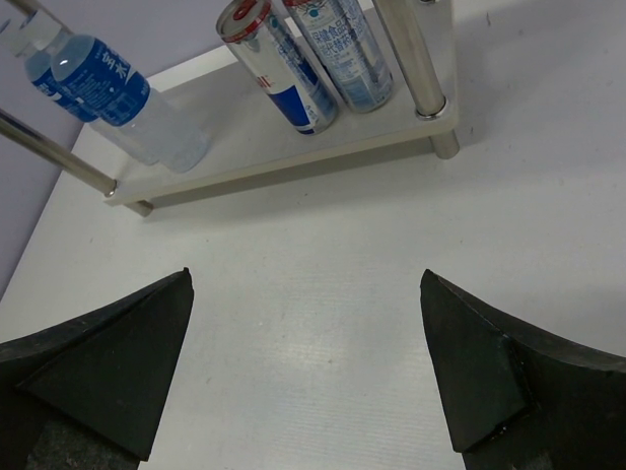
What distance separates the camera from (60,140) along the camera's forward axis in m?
0.88

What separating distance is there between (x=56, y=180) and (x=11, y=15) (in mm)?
483

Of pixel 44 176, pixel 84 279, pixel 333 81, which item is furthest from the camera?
pixel 44 176

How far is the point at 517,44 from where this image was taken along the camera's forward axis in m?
0.42

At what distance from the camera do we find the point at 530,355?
2.86 inches

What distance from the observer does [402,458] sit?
0.31m

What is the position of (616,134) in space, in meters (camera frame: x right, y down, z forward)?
(0.258, -0.085, 0.331)

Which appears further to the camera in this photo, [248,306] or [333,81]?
[248,306]

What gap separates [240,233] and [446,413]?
0.41m

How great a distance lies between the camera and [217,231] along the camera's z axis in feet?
1.72

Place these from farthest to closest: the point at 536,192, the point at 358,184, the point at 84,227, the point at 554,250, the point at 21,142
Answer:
1. the point at 84,227
2. the point at 21,142
3. the point at 358,184
4. the point at 536,192
5. the point at 554,250

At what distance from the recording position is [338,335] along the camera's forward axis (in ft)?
1.24

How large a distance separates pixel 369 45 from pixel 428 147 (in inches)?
5.05

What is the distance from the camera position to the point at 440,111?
1.140 ft

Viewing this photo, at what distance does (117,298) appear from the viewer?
1.874ft

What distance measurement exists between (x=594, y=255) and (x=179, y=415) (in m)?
0.42

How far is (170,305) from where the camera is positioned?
0.425 ft

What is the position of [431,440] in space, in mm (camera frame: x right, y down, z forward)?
(91, 157, 302)

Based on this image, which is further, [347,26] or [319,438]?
[319,438]

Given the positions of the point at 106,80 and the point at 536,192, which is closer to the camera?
the point at 536,192

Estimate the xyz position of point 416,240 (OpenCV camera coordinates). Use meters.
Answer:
(0.099, 0.005, 0.380)

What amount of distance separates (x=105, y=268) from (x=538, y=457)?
25.88 inches

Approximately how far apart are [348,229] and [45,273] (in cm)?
58.9
